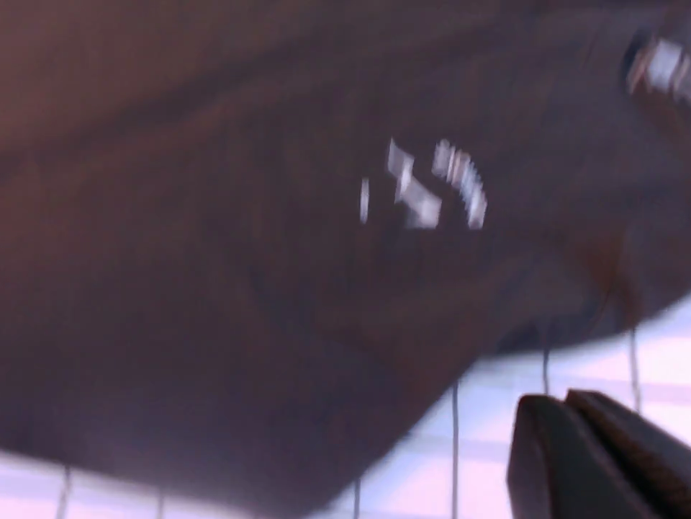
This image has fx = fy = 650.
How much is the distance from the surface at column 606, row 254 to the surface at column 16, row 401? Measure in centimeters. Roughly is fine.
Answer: 34 cm.
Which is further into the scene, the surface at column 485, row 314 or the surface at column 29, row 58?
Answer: The surface at column 29, row 58.
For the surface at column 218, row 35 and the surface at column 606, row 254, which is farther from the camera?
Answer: The surface at column 218, row 35.
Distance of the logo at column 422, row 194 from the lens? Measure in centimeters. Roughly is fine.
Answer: 40 cm.
